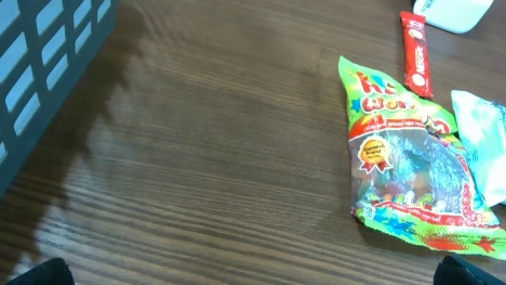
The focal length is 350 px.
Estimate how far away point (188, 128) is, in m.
0.286
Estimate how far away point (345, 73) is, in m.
0.329
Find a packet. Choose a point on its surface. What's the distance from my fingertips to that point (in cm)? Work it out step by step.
Where the fingertips would meet: pixel (252, 277), depth ≈ 9.5 cm
Packet: pixel (417, 201), depth ≈ 27.0 cm
Forward = object depth − fingertip depth = 27.0 − 9.5 = 17.5 cm
Right of the fingertips ≈ 12.6 cm
Down from the fingertips ≈ 0.4 cm
Distance = √(forward² + right² + down²) = √(17.5² + 12.6² + 0.4²) = 21.6 cm
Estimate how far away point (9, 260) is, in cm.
20.5
